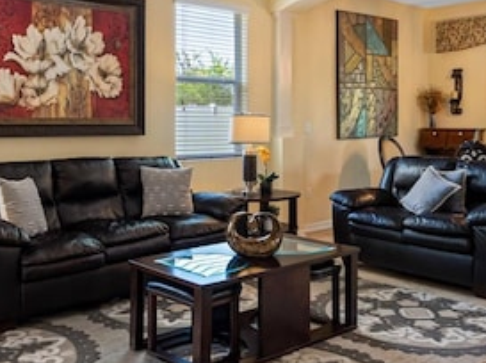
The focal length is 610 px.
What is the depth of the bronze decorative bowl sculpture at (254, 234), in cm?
337.3
